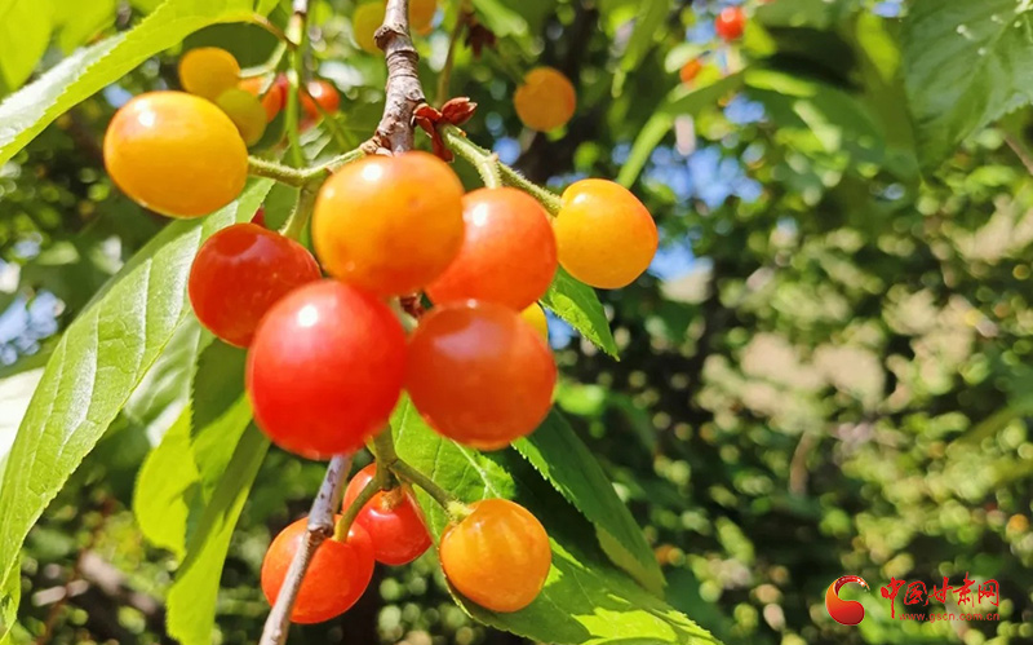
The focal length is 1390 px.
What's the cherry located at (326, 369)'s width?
1.8 cm
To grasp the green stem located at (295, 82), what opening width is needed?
0.2 cm
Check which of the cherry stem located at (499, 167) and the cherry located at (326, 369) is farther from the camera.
the cherry stem
